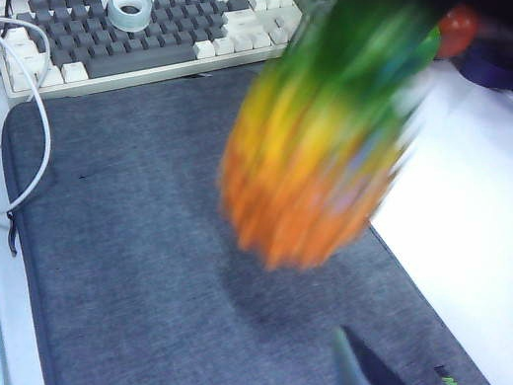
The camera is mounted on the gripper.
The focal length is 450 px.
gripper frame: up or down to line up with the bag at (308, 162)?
In the gripper frame, the vertical direction toward the bag at (308, 162) is down.

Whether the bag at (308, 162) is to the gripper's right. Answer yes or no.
yes

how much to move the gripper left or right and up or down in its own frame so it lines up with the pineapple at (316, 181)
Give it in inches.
The alignment correction needed for the pineapple at (316, 181) in the tool frame is 2.5 inches right and 1.7 inches down.

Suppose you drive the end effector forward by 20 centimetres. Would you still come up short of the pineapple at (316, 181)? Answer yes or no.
no

